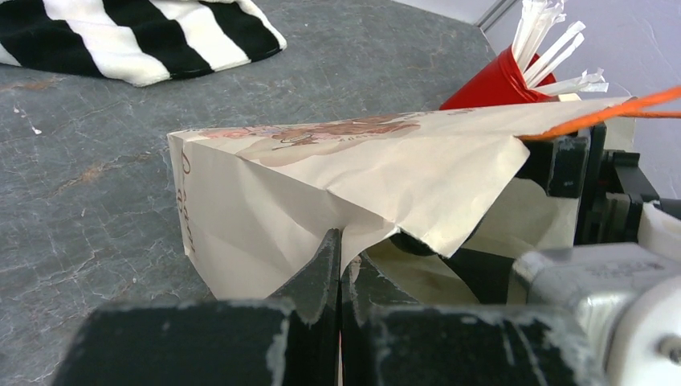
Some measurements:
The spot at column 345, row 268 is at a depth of 103 mm.
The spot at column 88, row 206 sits 296 mm from the camera.
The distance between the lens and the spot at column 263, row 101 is 437 mm.
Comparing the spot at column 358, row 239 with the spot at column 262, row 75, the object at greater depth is the spot at column 262, row 75.
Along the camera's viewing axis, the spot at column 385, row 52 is 617 mm out.
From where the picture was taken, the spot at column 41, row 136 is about 301 mm away.
